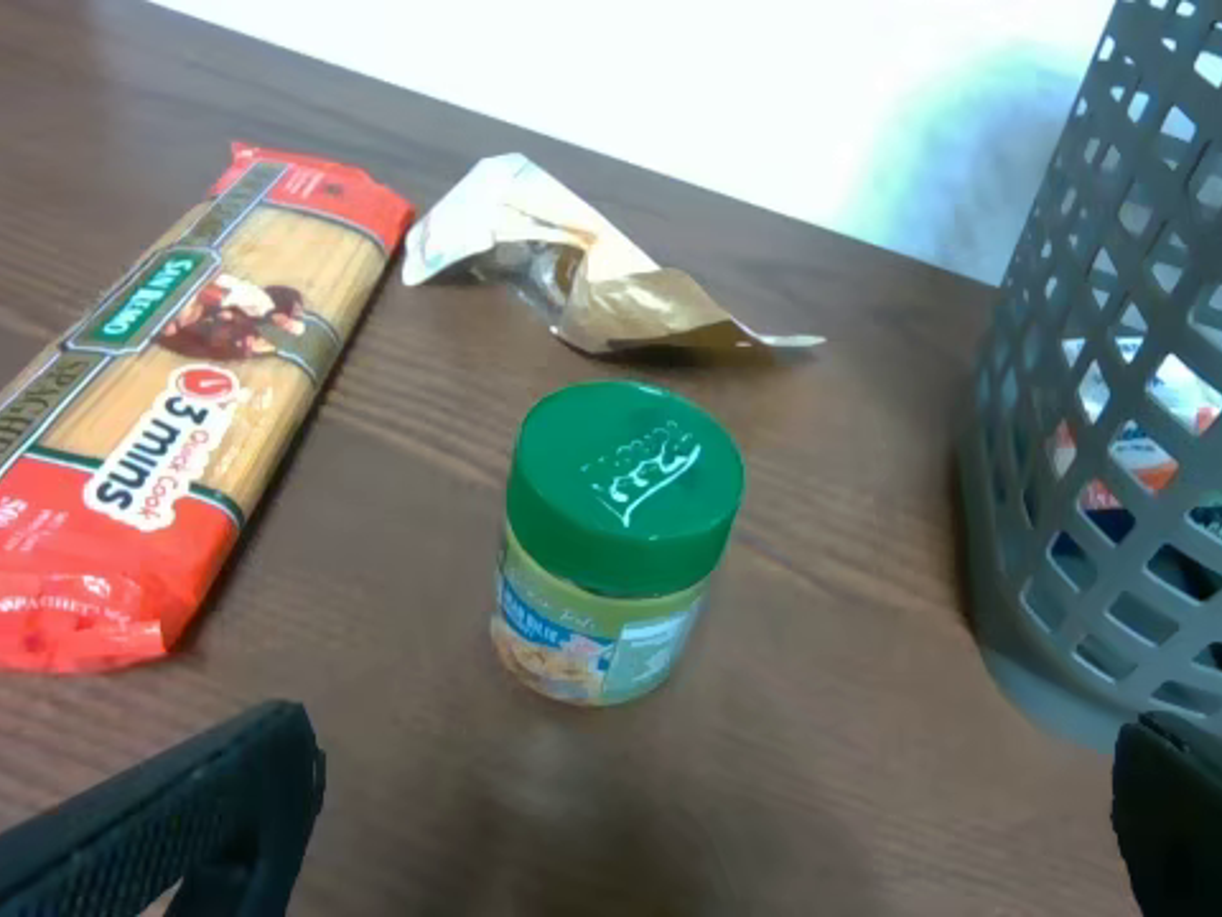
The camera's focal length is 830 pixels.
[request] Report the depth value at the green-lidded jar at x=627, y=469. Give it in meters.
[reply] About 0.226 m
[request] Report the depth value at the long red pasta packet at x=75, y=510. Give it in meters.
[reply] About 0.233 m
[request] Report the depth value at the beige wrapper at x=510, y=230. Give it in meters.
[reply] About 0.406 m
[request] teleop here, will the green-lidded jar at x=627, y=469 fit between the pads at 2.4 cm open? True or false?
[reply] False
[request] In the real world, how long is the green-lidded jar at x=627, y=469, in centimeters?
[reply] About 10.0 cm
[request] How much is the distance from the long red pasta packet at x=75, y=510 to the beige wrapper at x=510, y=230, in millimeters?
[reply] About 230 mm
